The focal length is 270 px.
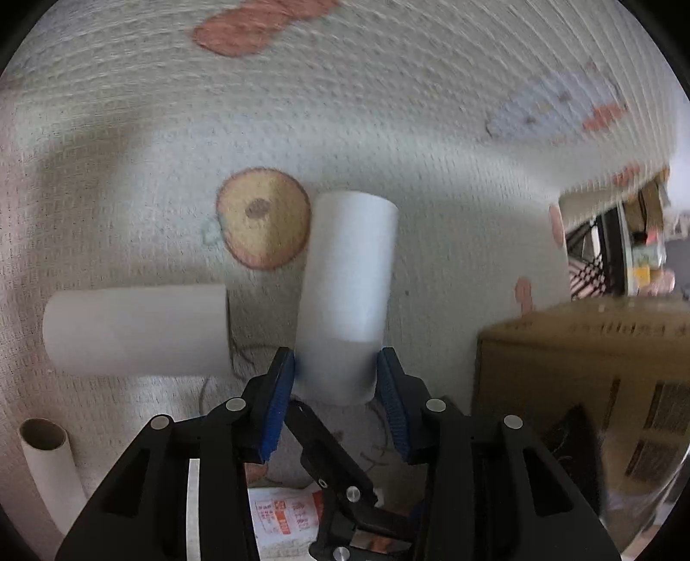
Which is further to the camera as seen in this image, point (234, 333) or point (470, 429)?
point (234, 333)

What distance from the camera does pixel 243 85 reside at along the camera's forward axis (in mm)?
131

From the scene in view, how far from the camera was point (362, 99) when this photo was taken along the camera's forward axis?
0.504 ft

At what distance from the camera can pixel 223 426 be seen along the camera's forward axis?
6.8 cm

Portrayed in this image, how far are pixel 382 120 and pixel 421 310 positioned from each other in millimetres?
139

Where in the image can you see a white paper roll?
(349, 294)

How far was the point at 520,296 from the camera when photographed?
0.23 m

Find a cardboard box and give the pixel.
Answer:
[604,367]

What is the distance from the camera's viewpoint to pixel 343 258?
0.12 meters

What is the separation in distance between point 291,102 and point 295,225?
0.284 feet

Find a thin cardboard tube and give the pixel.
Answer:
(45, 457)

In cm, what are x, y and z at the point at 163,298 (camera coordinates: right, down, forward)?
(-9.9, 0.6, 12.5)

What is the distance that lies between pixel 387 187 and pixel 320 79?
0.10 metres

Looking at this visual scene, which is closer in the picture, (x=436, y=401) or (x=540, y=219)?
(x=436, y=401)

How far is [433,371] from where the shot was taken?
187 millimetres

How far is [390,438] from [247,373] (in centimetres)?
11.7

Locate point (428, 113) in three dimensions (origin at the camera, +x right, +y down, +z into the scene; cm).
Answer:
(7.1, -14.0, 17.1)

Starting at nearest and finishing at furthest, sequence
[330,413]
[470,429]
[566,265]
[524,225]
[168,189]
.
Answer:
[470,429] < [168,189] < [330,413] < [524,225] < [566,265]

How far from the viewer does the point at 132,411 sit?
11.4cm

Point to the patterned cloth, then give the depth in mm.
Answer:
(388, 108), 159 mm

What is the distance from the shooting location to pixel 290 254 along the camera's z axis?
15.2 centimetres
